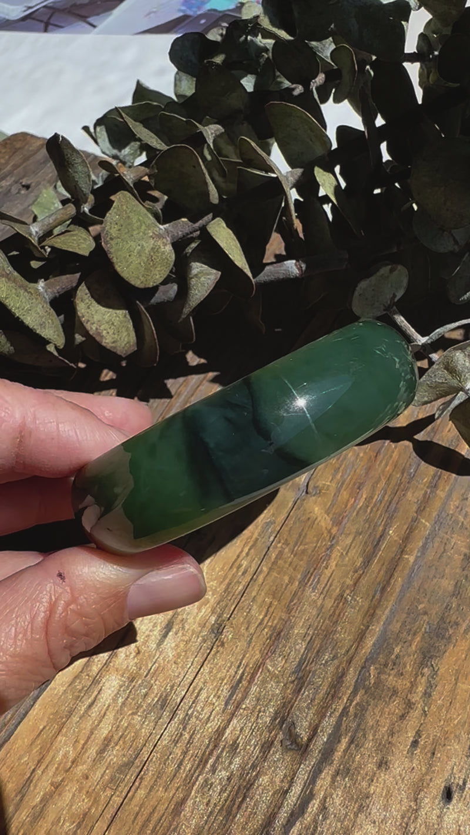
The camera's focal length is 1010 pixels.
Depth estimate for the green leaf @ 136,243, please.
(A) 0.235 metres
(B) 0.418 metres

(A)

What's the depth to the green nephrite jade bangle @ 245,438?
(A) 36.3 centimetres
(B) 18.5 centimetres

(B)

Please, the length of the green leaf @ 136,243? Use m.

0.023 metres

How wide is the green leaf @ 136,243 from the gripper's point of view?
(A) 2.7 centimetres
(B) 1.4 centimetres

(B)

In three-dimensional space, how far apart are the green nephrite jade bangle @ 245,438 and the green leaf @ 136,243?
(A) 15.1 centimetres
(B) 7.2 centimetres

(B)

